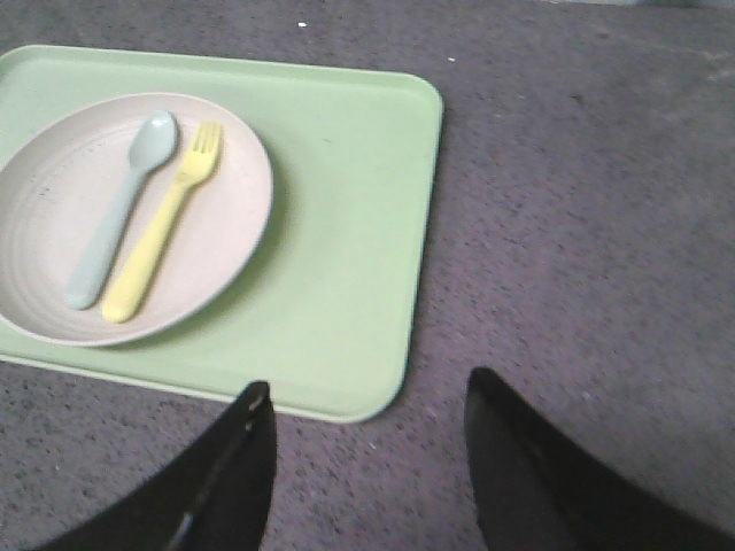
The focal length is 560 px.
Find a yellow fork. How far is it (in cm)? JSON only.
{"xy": [123, 299], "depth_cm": 35.6}
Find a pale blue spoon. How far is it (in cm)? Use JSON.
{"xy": [154, 144], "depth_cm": 42.6}
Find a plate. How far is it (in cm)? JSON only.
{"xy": [60, 183], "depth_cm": 41.7}
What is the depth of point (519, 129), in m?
0.415
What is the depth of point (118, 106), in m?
0.428
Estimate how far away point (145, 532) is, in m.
0.065
